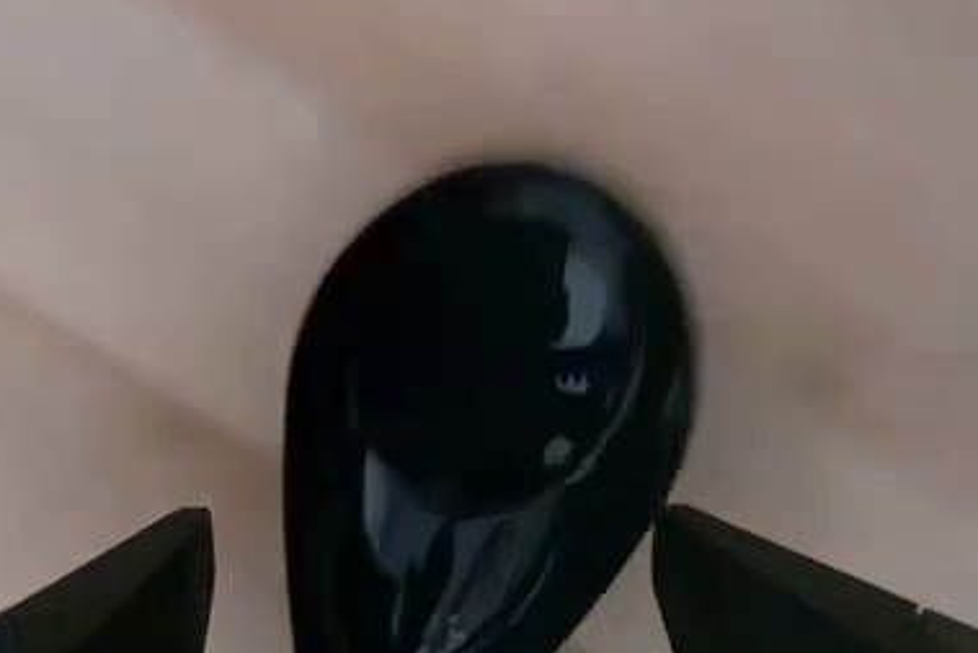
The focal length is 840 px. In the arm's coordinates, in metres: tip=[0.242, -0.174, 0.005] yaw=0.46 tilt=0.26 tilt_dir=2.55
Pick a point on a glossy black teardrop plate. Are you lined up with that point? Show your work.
Glossy black teardrop plate: at (476, 424)
Going straight down, the gripper lands at: (443, 542)
Error right in the image ≈ 0.004 m
Error up in the image ≈ 0.016 m
Image right, in the arm's axes = (cos(yaw), sin(yaw)) = (cos(0.46), sin(0.46)) = (0.896, 0.444)
Image up, in the arm's axes = (-sin(yaw), cos(yaw)) = (-0.444, 0.896)
Move = error right * image right + error up * image up = 0.004 * (0.896, 0.444) + 0.016 * (-0.444, 0.896) = (-0.004, 0.016) m
Goal = tip + move = (0.242, -0.174) + (-0.004, 0.016) = (0.238, -0.158) m
Length of the move = sqrt((-0.004)^2 + 0.016^2) = 0.016 m
Lined up (within 0.02 m)? 0.016 < 0.02, so yes
